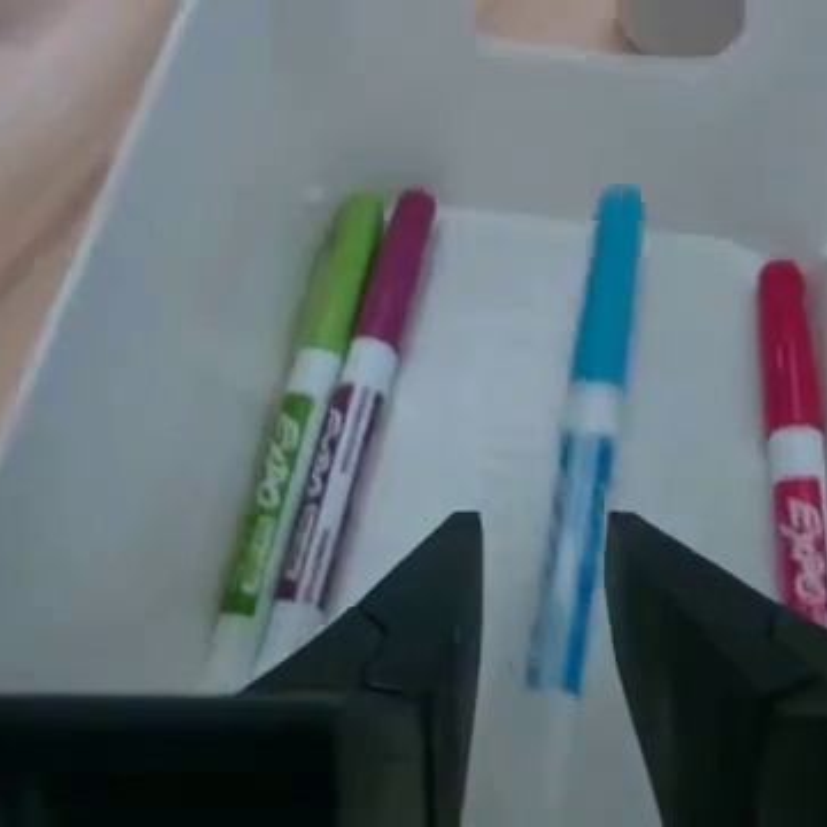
If a hook dragged the red marker at pixel 793,437 horizontally until it lined up with the picture's centre, would it move right or left? -> left
If I widen the canvas only on the side where the red marker at pixel 793,437 lies relative to the gripper, do I extend the right or left edge? -> right
To shift a digital zoom from framing the blue marker at pixel 589,437 to framing the light green marker at pixel 292,446, which horizontal direction must the view pan in the image, right or left? -> left
Panning which way, left or right, would be a mistake if you want the blue marker at pixel 589,437 centred in the shot? -> left
